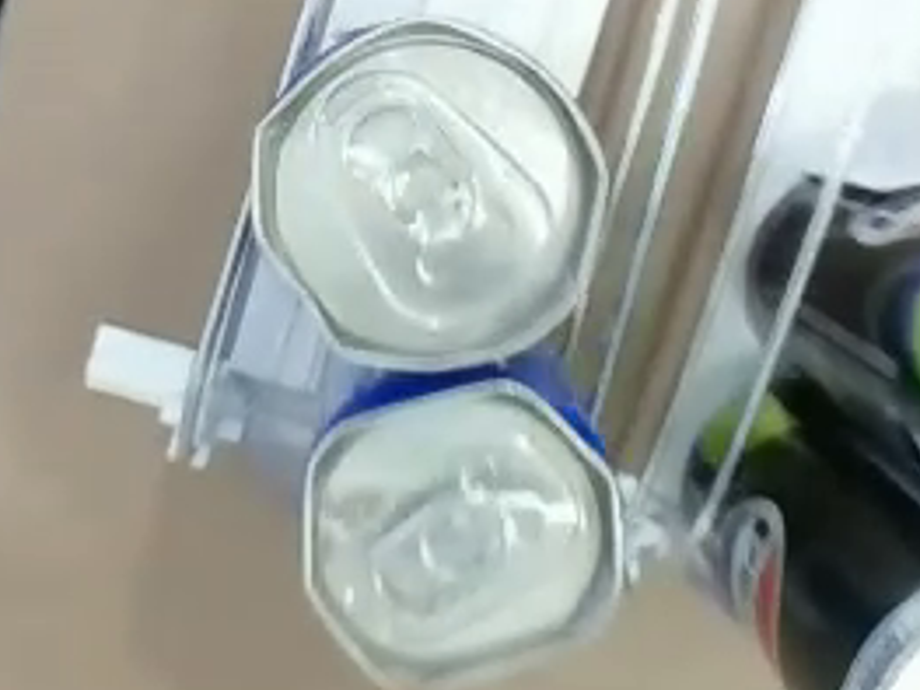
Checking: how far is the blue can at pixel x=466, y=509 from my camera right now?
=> Close to 19.3 centimetres.
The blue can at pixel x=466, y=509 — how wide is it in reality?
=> Maybe 4.9 centimetres.
